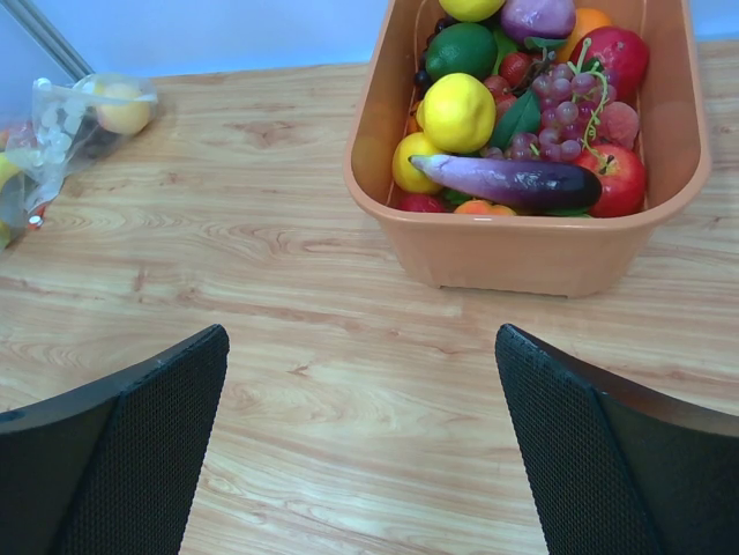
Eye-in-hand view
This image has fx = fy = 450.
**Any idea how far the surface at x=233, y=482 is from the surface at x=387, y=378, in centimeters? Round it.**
19 cm

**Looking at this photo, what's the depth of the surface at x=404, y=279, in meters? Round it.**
0.51 m

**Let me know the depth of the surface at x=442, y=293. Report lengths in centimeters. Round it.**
49 cm

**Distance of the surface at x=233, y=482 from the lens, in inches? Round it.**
18 in

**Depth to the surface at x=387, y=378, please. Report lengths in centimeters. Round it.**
46 cm

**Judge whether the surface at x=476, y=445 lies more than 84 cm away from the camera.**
no

